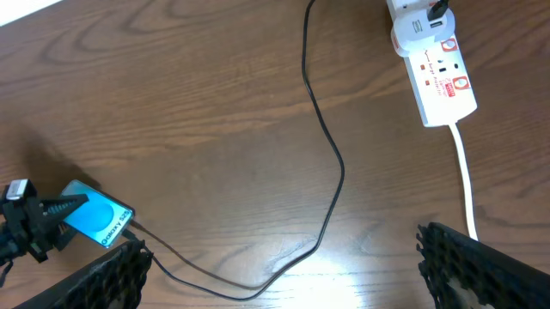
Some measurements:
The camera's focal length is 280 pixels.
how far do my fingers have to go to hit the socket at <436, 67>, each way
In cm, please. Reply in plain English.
The move is 21.9 cm to the right, 2.2 cm up and 31.8 cm forward.
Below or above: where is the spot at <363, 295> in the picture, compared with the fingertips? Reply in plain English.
In the picture, the spot at <363, 295> is below the fingertips.
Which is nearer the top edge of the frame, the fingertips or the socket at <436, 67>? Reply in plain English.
The socket at <436, 67> is closer to the top edge than the fingertips.
